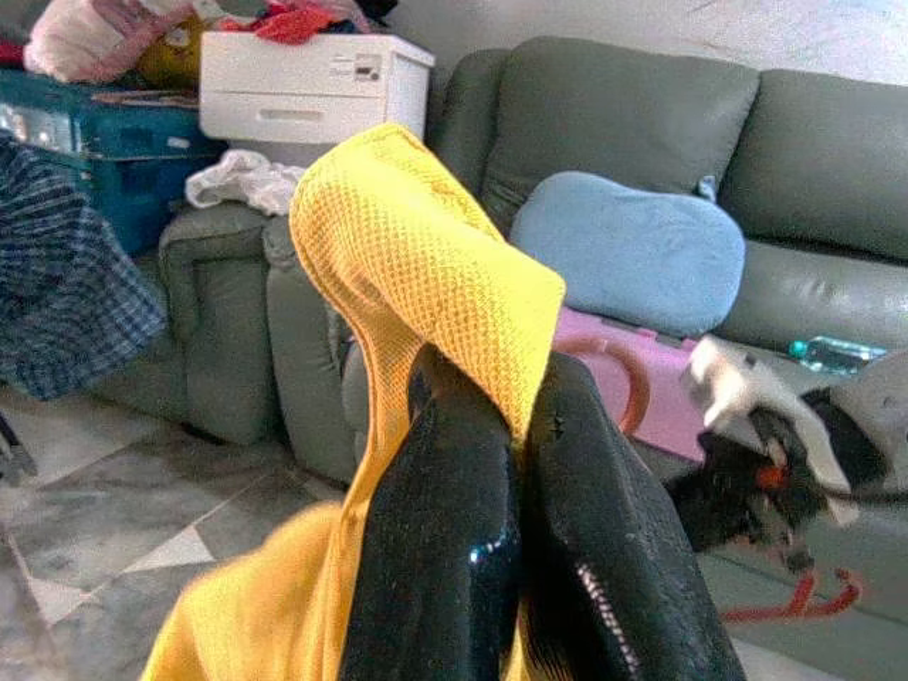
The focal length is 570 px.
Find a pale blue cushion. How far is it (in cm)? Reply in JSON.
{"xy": [644, 258], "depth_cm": 110.3}
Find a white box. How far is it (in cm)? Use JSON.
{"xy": [319, 91], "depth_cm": 102.7}
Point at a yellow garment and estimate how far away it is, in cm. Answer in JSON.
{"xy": [399, 247], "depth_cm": 7.6}
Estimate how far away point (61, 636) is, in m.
0.863
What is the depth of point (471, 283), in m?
0.071
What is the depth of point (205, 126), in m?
1.093
